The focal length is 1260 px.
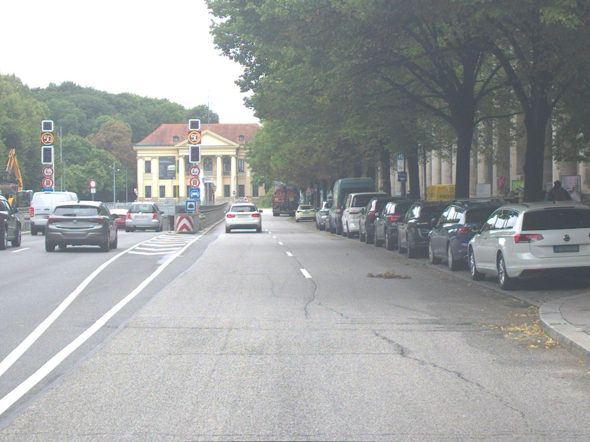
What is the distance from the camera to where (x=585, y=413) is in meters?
8.97

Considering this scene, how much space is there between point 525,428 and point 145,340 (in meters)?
5.70

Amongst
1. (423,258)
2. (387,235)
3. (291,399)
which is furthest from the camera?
(387,235)

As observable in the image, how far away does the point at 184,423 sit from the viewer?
855 centimetres

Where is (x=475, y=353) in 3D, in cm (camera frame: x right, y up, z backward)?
(179, -131, -1259)

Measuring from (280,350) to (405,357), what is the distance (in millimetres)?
1296

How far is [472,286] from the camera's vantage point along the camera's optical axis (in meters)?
22.2

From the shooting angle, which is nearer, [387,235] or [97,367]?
[97,367]

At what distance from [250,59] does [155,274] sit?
59.2 ft

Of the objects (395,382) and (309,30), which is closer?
(395,382)

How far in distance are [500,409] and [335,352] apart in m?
3.62

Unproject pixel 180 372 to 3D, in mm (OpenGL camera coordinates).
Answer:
(-996, -1311, -11019)

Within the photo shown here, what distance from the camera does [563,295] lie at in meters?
19.5

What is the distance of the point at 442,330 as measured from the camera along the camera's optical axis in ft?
48.3

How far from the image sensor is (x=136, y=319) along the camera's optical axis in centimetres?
1542

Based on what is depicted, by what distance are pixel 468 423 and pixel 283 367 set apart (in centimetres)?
314

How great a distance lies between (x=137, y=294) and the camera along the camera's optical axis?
63.5 feet

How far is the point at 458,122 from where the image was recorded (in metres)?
49.3

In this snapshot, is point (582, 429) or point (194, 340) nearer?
point (582, 429)

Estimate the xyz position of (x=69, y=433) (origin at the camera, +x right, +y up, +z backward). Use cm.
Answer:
(-144, -135, -804)

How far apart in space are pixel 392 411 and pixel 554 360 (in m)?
3.31

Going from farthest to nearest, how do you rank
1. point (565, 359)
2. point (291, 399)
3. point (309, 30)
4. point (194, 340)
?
point (309, 30) → point (194, 340) → point (565, 359) → point (291, 399)

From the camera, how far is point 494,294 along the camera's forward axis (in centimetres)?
2022
